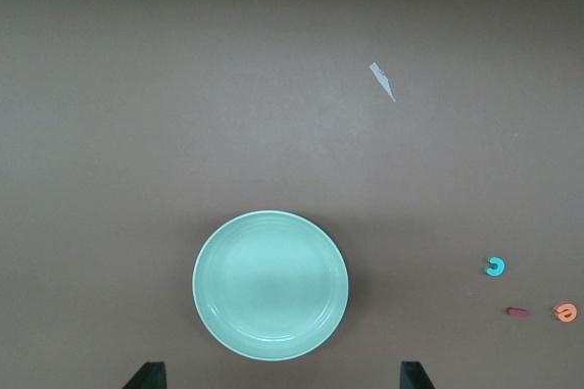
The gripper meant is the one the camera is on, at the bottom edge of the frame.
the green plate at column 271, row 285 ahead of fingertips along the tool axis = 35.3 cm
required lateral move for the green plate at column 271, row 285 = Left
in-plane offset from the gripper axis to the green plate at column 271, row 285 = Left: 4.1 cm / down: 5.4 cm
